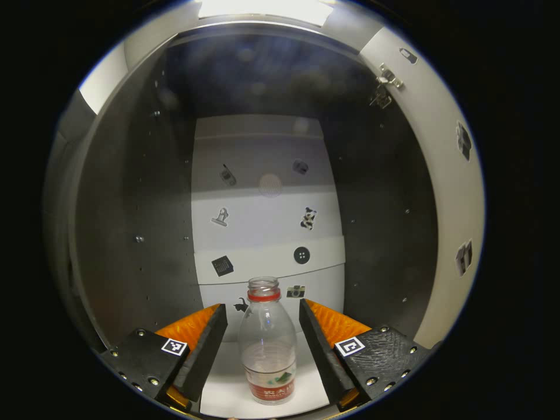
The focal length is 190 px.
Could you estimate how far the spot at pixel (229, 215) is from the camera? Roughly is fine.
39 cm

Please report the distance between the lens and the spot at pixel (289, 195). Roughly is fine.
43 cm

Tell me the distance from the viewpoint to the spot at pixel (206, 268). Roughly is fine.
35 cm

Could you check if the spot at pixel (389, 207) is closer to the camera than 60 cm? Write 1 for yes and 0 for no.
1

Looking at this photo, would you say the spot at pixel (293, 116) is nearer to the camera than the spot at pixel (325, 269)? Write 1 for yes and 0 for no.
0

